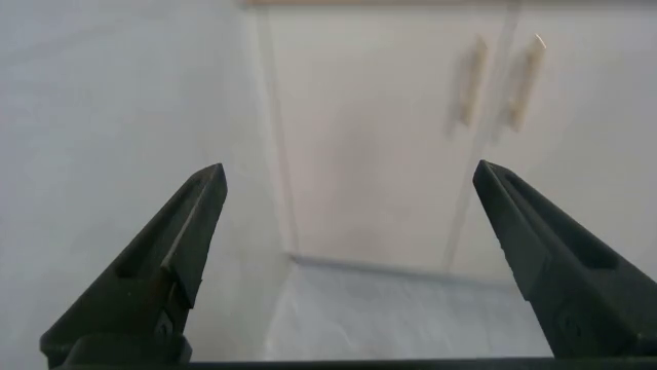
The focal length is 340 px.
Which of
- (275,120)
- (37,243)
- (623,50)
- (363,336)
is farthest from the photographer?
(363,336)

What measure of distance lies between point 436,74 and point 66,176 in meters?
0.531

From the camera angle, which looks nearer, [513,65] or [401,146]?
[513,65]

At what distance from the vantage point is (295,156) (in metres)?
0.713

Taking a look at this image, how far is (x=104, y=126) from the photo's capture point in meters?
0.372

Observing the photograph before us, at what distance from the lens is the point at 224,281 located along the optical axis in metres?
0.622

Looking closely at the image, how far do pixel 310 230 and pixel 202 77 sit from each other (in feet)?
1.483

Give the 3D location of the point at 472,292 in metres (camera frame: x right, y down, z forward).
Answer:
(0.412, 0.291, 0.929)

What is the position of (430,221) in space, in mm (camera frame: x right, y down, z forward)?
(235, 74, 750)

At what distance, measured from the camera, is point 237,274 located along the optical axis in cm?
66.7

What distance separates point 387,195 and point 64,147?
0.566 m

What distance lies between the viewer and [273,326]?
2.816 feet

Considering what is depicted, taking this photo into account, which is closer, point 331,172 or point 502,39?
point 502,39

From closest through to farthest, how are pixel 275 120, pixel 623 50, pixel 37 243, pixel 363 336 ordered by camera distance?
pixel 37 243
pixel 623 50
pixel 275 120
pixel 363 336

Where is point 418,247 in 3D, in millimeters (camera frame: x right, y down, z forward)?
(223, 142, 807)

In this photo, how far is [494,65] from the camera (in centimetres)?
52.8

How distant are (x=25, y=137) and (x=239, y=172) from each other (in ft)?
1.208

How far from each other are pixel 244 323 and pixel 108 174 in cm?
45.8

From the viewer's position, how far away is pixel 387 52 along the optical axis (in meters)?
0.549

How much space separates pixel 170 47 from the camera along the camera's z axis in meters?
0.460

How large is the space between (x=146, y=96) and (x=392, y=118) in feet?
1.326

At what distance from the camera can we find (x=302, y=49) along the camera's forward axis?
0.577 m

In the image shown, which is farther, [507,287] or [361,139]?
[507,287]
